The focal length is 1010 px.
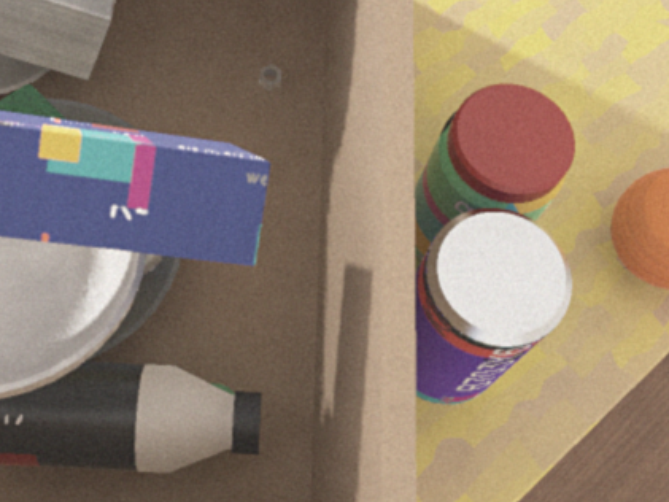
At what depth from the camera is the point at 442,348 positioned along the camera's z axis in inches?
18.80

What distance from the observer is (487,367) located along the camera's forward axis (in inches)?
19.01

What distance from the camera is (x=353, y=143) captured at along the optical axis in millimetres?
451

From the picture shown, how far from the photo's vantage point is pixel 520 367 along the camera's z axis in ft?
1.876

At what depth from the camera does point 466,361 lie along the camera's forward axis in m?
0.477

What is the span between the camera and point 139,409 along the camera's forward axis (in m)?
0.463

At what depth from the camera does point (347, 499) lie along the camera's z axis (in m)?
0.391

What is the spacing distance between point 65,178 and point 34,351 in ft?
0.370

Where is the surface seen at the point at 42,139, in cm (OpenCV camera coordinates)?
(-9.7, -3.7, 33.1)

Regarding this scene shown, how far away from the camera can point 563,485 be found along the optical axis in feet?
4.868

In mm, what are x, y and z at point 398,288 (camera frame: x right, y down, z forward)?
(21, 12, 343)

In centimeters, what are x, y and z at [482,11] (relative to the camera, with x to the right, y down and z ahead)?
(9.5, -15.4, 65.7)

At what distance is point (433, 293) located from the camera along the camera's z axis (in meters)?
0.453

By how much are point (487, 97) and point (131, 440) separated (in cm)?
23.5
